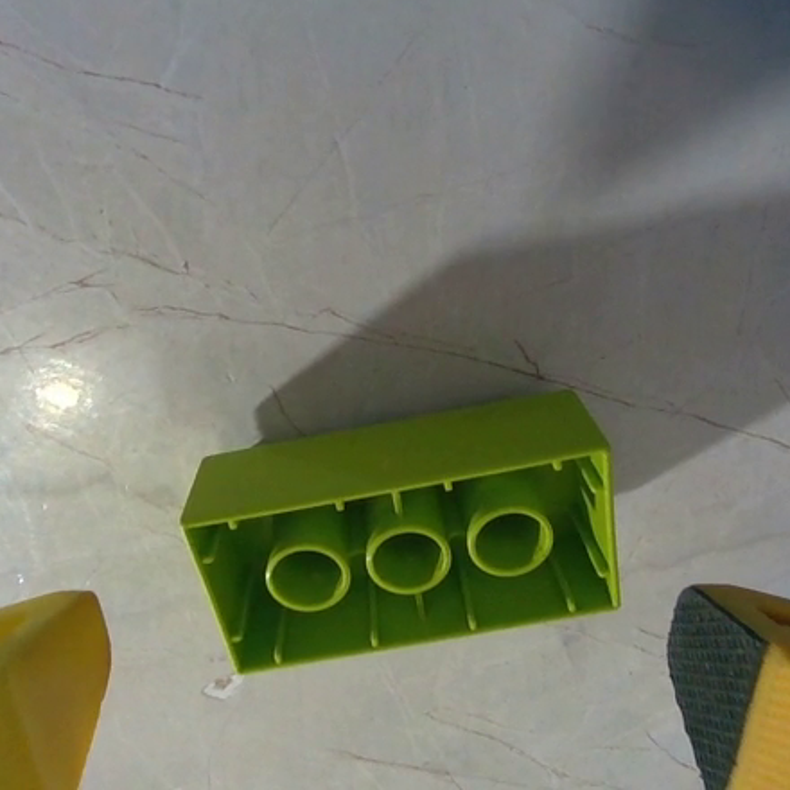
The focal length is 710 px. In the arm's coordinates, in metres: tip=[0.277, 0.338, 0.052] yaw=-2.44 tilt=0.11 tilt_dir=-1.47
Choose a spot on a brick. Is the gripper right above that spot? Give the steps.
Brick: pixel (406, 530)
Spot straight below the gripper: (382, 548)
Gap right in the picture ≈ 0.003 m
Gap up in the picture ≈ 0.004 m
Picture right, in the arm's axes = (cos(yaw), sin(yaw)) = (cos(-2.44), sin(-2.44)) = (-0.764, -0.645)
Picture up, in the arm's axes = (-sin(yaw), cos(yaw)) = (0.645, -0.764)
Move = gap right * picture right + gap up * picture up = 0.003 * (-0.764, -0.645) + 0.004 * (0.645, -0.764) = (0.000, -0.005) m
Target = tip + move = (0.277, 0.338) + (0.000, -0.005) = (0.277, 0.333) m
Distance to move = sqrt(0.000^2 + (-0.005)^2) = 0.005 m
Lined up (within 0.02 m)? 0.005 < 0.02, so yes
